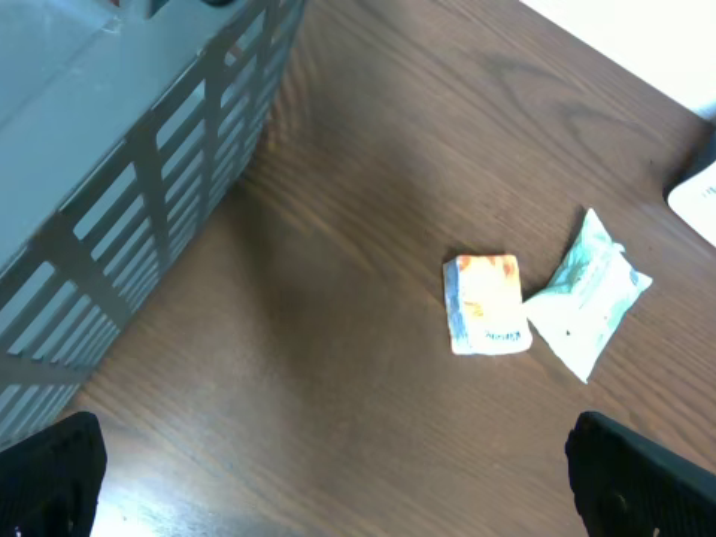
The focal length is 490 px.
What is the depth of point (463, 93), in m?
0.452
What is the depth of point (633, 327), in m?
0.422
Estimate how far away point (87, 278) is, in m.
0.173
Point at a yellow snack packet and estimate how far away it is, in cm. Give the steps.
Position in the image: (482, 276)
Endpoints: (479, 257), (493, 354)
Size in the image = sqrt((493 - 479)^2 + (354 - 257)^2) = 98 px
True size: about 7.4 cm
Depth = focal length * true size / size in the image = 490 * 7.4 / 98 = 37.0 cm
